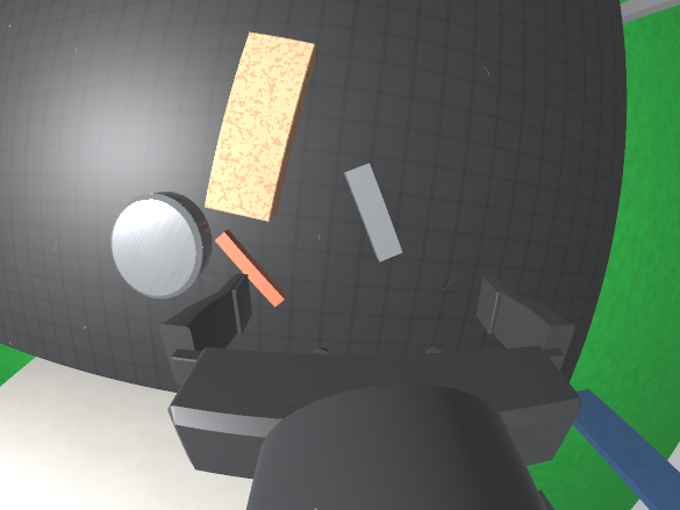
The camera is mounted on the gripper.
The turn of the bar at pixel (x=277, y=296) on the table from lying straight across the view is 51°.
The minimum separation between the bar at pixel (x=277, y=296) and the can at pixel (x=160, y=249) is 0.5 cm.
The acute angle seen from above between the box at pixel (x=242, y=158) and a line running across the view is 76°.
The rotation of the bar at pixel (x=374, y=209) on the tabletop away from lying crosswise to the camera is 68°.
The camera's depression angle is 76°.
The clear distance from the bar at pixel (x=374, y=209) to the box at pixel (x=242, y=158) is 4.5 cm.
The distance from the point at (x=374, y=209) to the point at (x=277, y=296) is 10.6 cm.
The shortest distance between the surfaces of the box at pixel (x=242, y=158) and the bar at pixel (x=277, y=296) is 2.2 cm.
